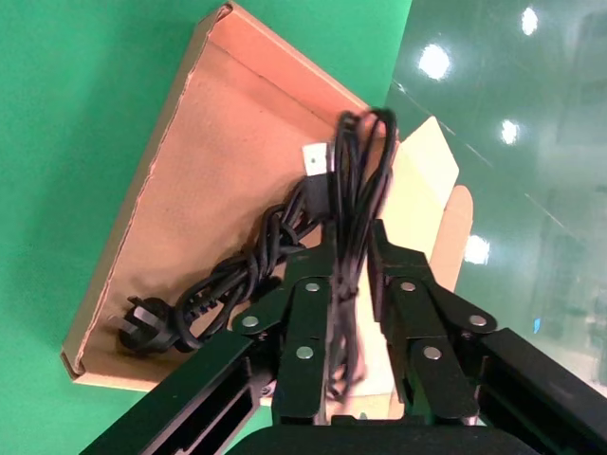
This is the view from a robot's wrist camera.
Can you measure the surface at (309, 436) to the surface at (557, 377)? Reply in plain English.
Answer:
My estimate is 0.052 m.
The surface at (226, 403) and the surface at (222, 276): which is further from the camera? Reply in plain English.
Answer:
The surface at (222, 276) is further.
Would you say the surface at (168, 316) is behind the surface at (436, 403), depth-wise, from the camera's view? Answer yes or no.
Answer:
Yes.
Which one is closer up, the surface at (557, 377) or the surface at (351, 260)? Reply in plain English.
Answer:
That would be the surface at (557, 377).
